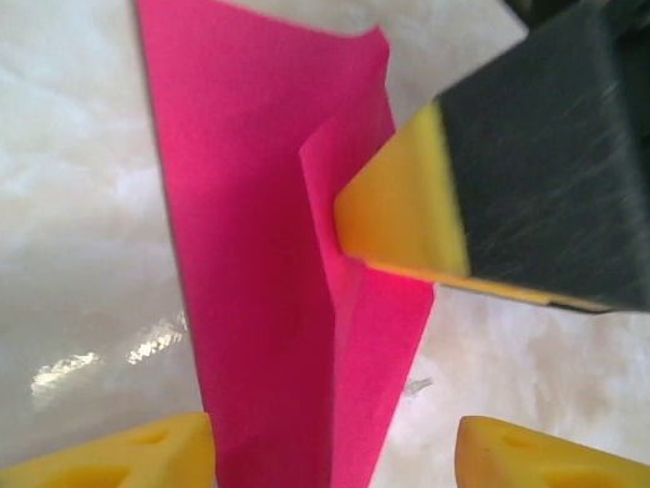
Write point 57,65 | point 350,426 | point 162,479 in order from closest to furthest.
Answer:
point 162,479 < point 57,65 < point 350,426

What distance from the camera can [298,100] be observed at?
161mm

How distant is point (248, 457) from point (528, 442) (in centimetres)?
7.1

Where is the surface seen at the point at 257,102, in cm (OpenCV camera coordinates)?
(-2.1, -4.3, 15.1)

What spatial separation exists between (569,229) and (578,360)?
17.9 centimetres

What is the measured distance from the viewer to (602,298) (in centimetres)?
7.7

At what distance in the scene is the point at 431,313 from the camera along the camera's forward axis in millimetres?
176

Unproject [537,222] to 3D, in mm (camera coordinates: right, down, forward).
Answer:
(35, -4, 81)

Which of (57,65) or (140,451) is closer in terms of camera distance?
(140,451)

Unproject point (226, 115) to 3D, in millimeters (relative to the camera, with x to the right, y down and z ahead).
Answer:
(-29, -37, 144)

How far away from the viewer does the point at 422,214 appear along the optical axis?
0.287 feet

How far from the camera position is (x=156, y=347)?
117mm

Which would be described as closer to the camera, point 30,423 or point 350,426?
point 30,423

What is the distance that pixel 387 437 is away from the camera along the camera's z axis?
0.495 ft

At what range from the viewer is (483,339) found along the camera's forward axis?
0.190 metres

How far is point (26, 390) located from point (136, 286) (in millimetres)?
31

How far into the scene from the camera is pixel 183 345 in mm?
121

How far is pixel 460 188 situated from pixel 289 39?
0.107 metres

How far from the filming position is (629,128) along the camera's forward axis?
7.8 cm

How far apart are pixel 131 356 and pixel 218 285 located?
0.028m

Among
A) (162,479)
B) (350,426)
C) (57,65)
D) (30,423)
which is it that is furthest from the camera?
(350,426)

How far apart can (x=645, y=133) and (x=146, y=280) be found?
0.359 ft

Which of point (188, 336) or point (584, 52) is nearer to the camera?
point (584, 52)
